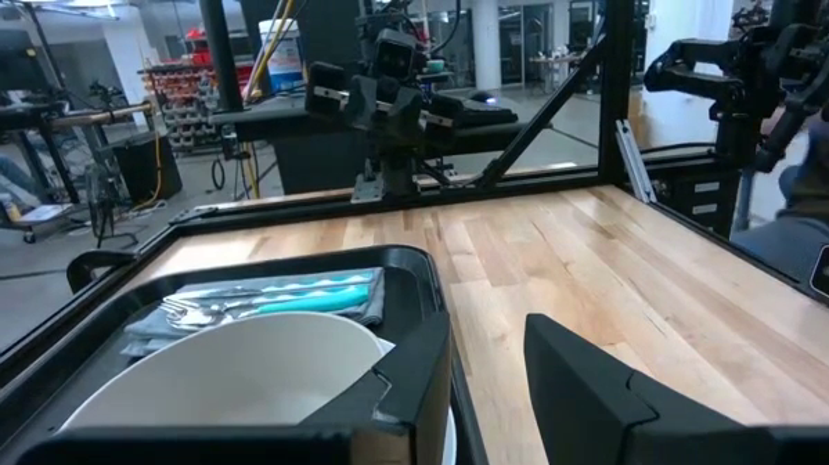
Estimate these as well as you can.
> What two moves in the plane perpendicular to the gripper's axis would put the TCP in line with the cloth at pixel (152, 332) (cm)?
29.2 cm to the left, then 16.0 cm down
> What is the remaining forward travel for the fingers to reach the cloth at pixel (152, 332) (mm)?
276 mm
